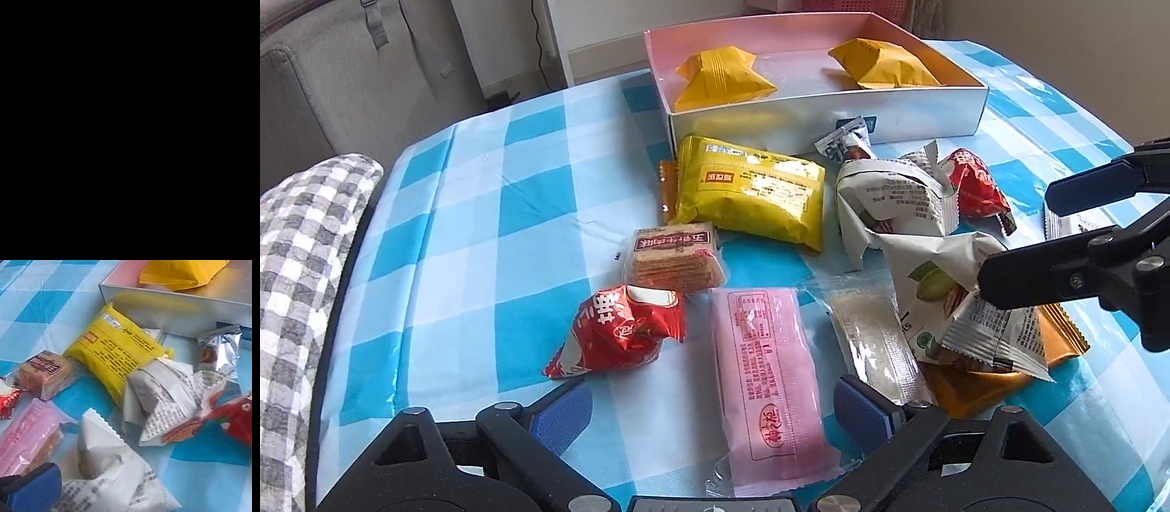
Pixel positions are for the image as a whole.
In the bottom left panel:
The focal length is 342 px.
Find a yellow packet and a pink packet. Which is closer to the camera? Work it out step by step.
Yellow packet: at (117, 349), depth ≈ 25.8 cm
Pink packet: at (18, 443), depth ≈ 21.7 cm
Comparison: 21.7 < 25.8
Closer: pink packet
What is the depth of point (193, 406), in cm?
19.8
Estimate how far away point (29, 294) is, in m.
0.380
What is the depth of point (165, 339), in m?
0.298
